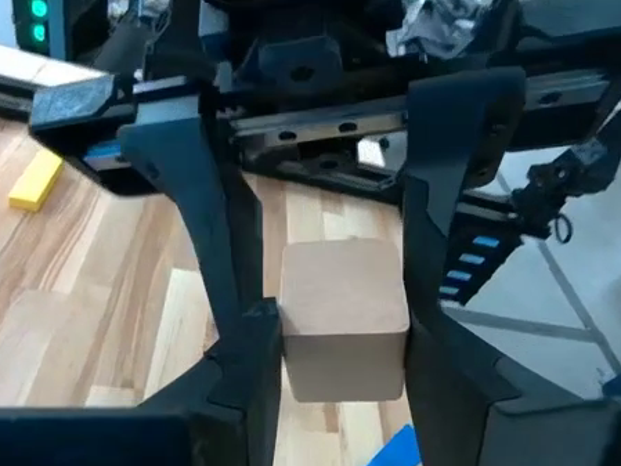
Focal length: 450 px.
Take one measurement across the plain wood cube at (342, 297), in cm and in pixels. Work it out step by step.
Real size ≈ 3.9 cm
Endpoints: (341, 240), (346, 401)
Apparent size = √((346 − 341)² + (401 − 240)²) = 161 px
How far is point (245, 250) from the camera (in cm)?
14.5
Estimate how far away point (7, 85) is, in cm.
59.3
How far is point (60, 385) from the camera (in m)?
0.364
